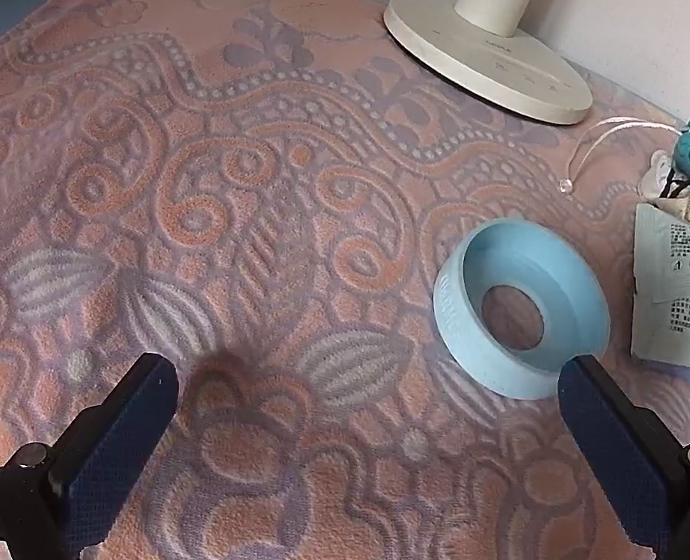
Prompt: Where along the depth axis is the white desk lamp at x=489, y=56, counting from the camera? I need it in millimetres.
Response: Depth: 251 millimetres.

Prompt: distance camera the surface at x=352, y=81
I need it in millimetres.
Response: It's about 222 millimetres away.

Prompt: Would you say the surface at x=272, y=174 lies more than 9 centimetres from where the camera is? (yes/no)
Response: Yes

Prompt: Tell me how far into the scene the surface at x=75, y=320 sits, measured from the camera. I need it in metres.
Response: Its depth is about 0.122 metres.

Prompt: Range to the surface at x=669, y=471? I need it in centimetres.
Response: Roughly 6.2 centimetres from the viewpoint.

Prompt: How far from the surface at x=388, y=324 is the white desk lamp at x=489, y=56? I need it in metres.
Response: I'd say 0.196 metres.

